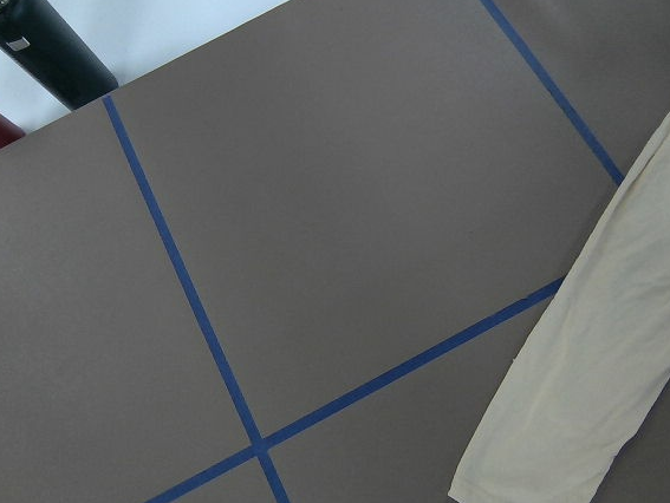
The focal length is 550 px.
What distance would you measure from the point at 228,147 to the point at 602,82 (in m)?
0.372

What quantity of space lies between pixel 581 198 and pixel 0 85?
673 mm

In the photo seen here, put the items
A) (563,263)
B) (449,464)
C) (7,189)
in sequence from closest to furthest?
(449,464)
(563,263)
(7,189)

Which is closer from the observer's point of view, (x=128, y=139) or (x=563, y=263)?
(x=563, y=263)

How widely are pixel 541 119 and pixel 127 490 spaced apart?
0.508m

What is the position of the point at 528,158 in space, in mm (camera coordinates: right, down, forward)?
(183, -88, 517)

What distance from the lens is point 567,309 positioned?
47.3cm

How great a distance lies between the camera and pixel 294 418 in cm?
47.9

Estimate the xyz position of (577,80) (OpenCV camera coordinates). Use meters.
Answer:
(0.236, -0.166, 0.532)

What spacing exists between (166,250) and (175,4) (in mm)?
368

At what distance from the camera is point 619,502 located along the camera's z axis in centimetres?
43.3

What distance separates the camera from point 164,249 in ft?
1.759

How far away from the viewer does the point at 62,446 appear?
0.496 metres

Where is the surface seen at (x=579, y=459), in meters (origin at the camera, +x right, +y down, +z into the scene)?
(0.198, 0.169, 0.440)

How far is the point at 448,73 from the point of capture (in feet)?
1.807

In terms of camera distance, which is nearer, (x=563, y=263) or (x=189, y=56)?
(x=563, y=263)

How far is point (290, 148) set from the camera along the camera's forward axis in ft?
1.803

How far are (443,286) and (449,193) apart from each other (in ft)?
0.296

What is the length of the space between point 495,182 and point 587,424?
8.86 inches

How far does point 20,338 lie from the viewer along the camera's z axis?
0.529m

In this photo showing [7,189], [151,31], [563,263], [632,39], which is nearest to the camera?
[563,263]

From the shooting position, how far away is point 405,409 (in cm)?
47.1
